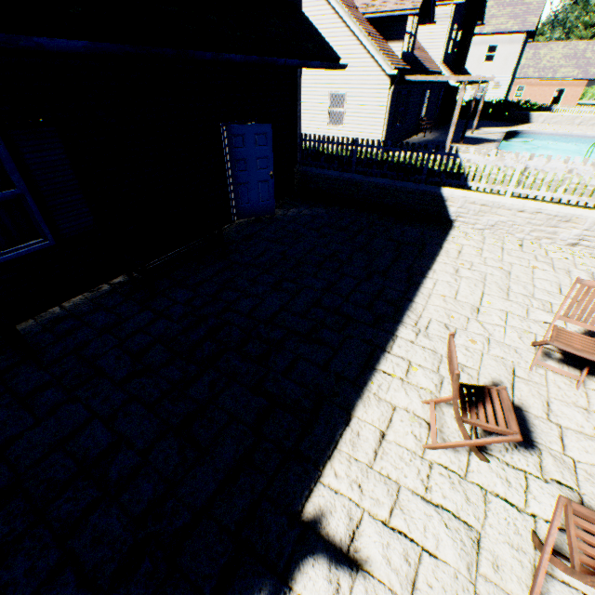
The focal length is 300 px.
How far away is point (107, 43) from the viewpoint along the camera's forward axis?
321 cm

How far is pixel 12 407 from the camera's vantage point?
342 centimetres

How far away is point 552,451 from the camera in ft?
10.00

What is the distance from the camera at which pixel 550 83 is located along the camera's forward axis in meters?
43.4

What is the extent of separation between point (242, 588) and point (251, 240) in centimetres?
597

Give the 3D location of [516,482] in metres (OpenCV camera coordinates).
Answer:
(2.07, 1.75, 2.81)

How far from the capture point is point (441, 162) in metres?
10.1

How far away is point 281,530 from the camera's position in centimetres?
250

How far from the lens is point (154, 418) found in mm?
3316

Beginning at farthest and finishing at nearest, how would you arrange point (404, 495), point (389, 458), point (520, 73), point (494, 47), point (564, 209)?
point (520, 73) > point (494, 47) > point (564, 209) > point (389, 458) > point (404, 495)

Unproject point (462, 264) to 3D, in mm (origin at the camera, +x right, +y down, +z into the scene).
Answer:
(3393, -679, 6117)

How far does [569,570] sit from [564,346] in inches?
94.8

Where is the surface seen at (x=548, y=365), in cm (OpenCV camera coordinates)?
(324, 88, 384)

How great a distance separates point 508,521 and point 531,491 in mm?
417

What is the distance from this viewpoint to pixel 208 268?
5953 millimetres

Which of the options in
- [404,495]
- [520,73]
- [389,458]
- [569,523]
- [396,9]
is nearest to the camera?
[569,523]

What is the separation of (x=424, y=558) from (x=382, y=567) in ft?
1.15

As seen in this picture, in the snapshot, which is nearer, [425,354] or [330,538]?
[330,538]

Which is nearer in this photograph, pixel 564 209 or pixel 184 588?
pixel 184 588

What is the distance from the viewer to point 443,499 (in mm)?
2691

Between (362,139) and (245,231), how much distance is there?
664 centimetres

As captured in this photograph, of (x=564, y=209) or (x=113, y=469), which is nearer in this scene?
(x=113, y=469)

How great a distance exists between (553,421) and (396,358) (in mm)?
1764
